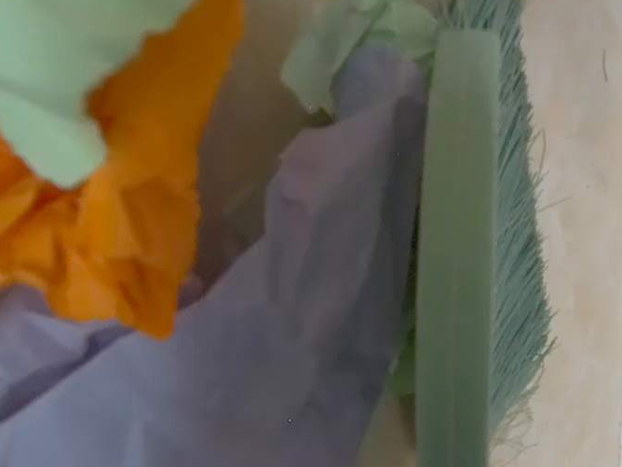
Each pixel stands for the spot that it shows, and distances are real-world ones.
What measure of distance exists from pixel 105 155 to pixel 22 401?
0.110ft

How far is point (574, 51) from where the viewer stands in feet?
0.60

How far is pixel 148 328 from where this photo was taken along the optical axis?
0.09m

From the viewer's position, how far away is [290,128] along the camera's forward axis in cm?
11.9

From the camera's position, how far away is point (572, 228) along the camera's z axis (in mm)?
205

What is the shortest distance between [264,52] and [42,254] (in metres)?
0.05

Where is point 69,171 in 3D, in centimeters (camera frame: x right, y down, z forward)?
(-2.6, -0.6, 7.9)

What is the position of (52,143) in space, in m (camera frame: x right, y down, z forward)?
(-0.027, -0.009, 0.079)

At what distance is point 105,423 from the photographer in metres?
0.09

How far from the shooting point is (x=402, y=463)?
16.3cm

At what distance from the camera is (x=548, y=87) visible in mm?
177

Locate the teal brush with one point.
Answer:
(476,199)

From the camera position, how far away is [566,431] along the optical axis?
0.24 metres
